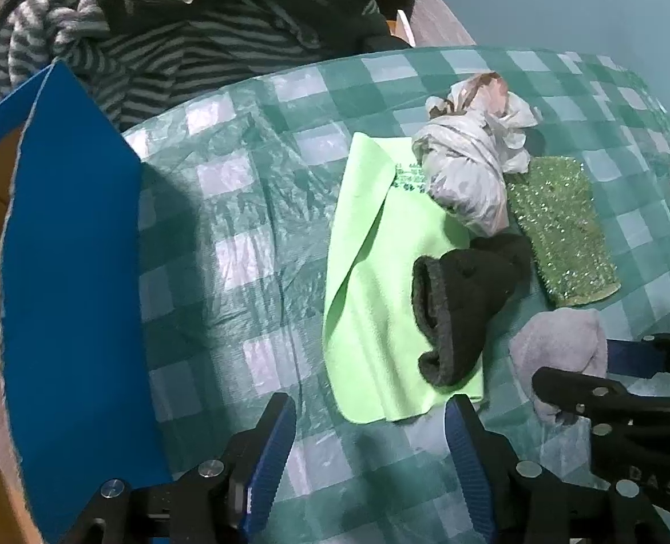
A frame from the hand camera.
I'm trying to figure out if point <264, 41> or point <613, 226> is closer to the camera. Which?
=> Point <613, 226>.
From the camera, how far is point <163, 133> (inches)? No need to be exact.
=> 9 in.
From where the camera sits, does point <114, 189> lie nearer than point <381, 145>?
=> Yes.
